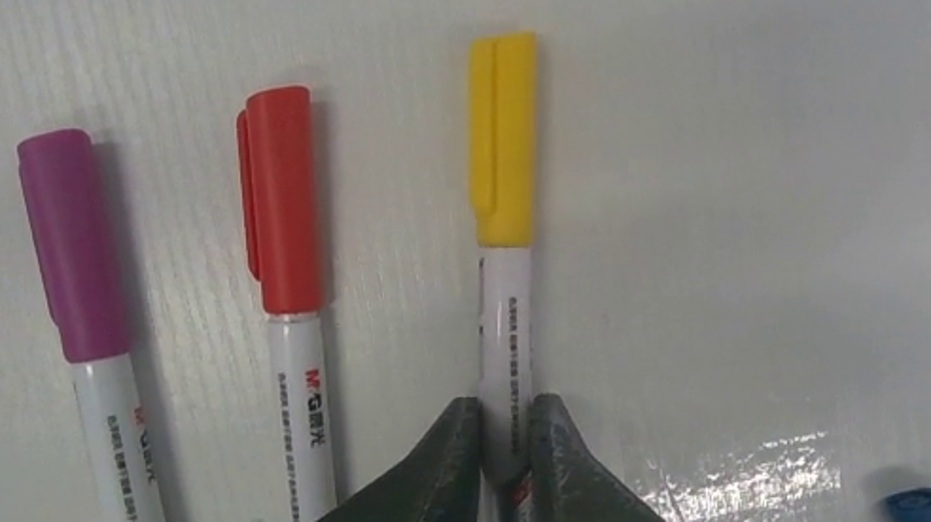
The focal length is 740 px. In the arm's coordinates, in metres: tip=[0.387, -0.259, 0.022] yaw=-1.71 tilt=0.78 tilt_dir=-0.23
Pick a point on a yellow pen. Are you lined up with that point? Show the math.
Yellow pen: pixel (504, 205)
Spot straight below the gripper: (506, 410)
Gap right in the image: about 0.000 m
Gap up in the image: about 0.039 m
Image right, in the arm's axes = (cos(yaw), sin(yaw)) = (cos(-1.71), sin(-1.71)) = (-0.139, -0.990)
Image up, in the arm's axes = (-sin(yaw), cos(yaw)) = (0.990, -0.139)
Move = gap right * image right + gap up * image up = 0.000 * (-0.139, -0.990) + 0.039 * (0.990, -0.139) = (0.039, -0.005) m
Goal = tip + move = (0.387, -0.259) + (0.039, -0.005) = (0.426, -0.264) m
Distance to move = sqrt(0.039^2 + (-0.005)^2) = 0.039 m
Lined up (within 0.02 m)? 0.039 >= 0.02, so no
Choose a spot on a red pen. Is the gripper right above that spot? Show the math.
Red pen: pixel (288, 282)
Spot straight below the gripper: (506, 410)
Gap right in the image: about -0.041 m
Gap up in the image: about 0.026 m
Image right, in the arm's axes = (cos(yaw), sin(yaw)) = (cos(-1.71), sin(-1.71)) = (-0.139, -0.990)
Image up, in the arm's axes = (-sin(yaw), cos(yaw)) = (0.990, -0.139)
Move = gap right * image right + gap up * image up = -0.041 * (-0.139, -0.990) + 0.026 * (0.990, -0.139) = (0.031, 0.037) m
Goal = tip + move = (0.387, -0.259) + (0.031, 0.037) = (0.418, -0.222) m
Distance to move = sqrt(0.031^2 + 0.037^2) = 0.048 m
Lined up (within 0.02 m)? 0.048 >= 0.02, so no
